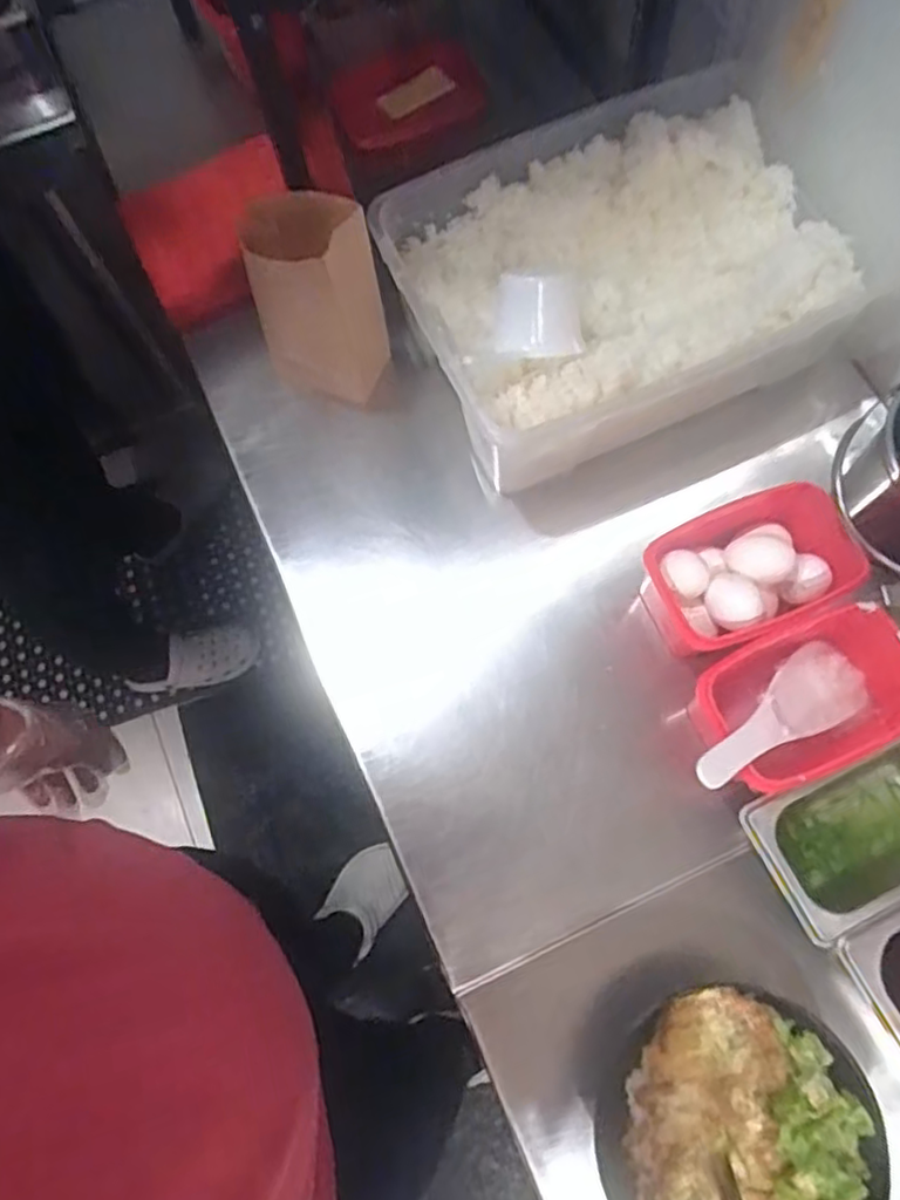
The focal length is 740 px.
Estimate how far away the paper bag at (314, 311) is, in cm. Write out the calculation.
Opposite edges: (302, 190), (345, 403)
Real span ≈ 19.2 cm
Span in pixels = √((345 - 302)² + (403 - 190)²) = 217 px
Distance = focal length · real span / span in pixels = 740 · 19.2 / 217 = 65.5 cm
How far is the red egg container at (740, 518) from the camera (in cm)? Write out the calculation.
Opposite edges: (652, 618), (842, 522)
Real span ≈ 17.9 cm
Span in pixels = √((842 - 652)² + (618 - 522)²) = 213 px
Distance = focal length · real span / span in pixels = 740 · 17.9 / 213 = 62.2 cm
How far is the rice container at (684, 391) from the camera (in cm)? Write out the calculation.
Opposite edges: (474, 463), (865, 292)
Real span ≈ 39.5 cm
Span in pixels = √((865 - 474)² + (463 - 292)²) = 427 px
Distance = focal length · real span / span in pixels = 740 · 39.5 / 427 = 68.5 cm
